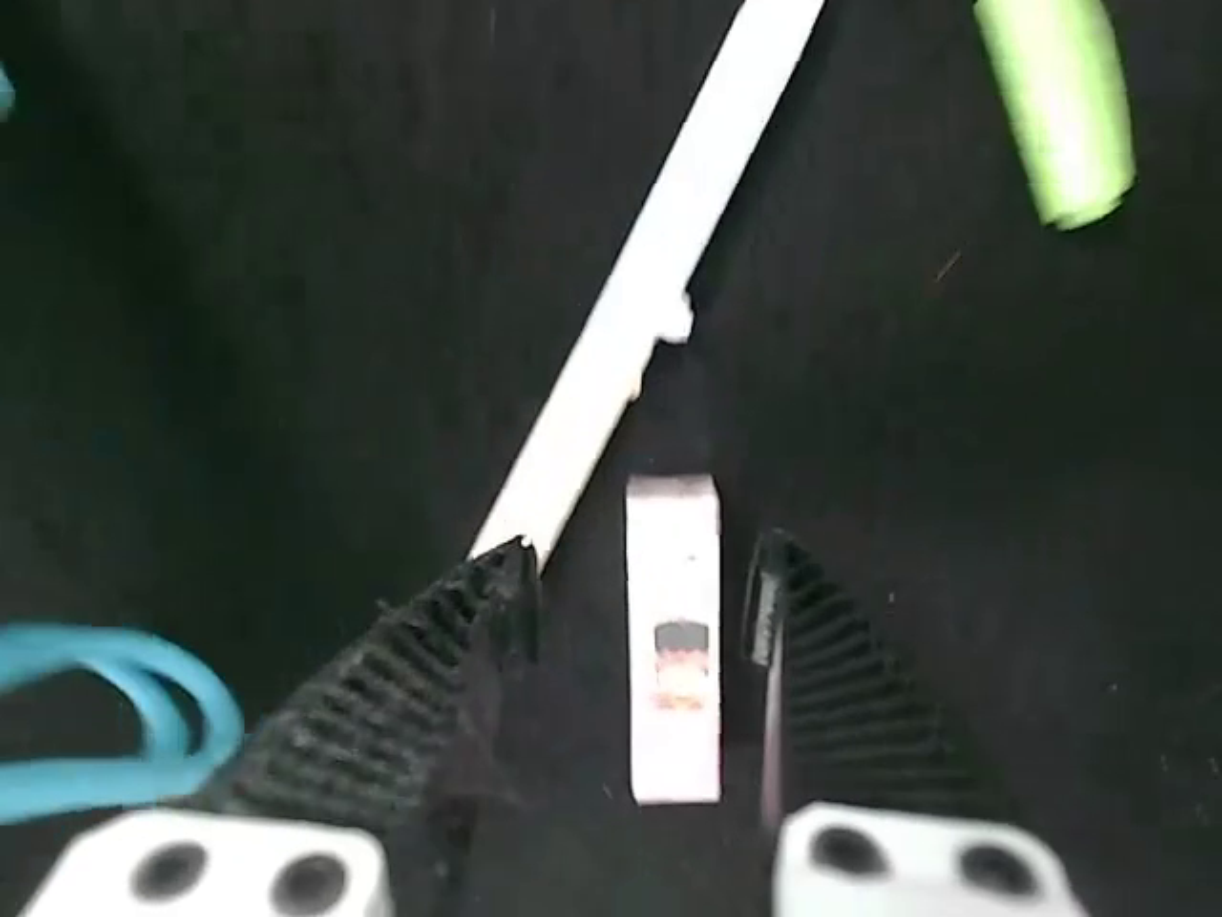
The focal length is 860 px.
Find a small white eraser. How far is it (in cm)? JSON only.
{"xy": [671, 660], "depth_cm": 15.8}
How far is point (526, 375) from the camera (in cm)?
16.3
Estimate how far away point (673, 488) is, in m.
0.158
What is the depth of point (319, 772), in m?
0.088
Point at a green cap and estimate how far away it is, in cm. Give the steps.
Position in the image: (1054, 107)
Opposite edges: (1009, 120), (1126, 83)
Size in pixels = √((1126 − 1009)² + (120 − 83)²) = 123 px
True size ≈ 2.0 cm
Distance = focal length × true size ÷ size in pixels = 860 × 2.0 ÷ 123 = 14.0 cm
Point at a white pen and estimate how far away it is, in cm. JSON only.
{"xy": [632, 327], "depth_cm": 15.9}
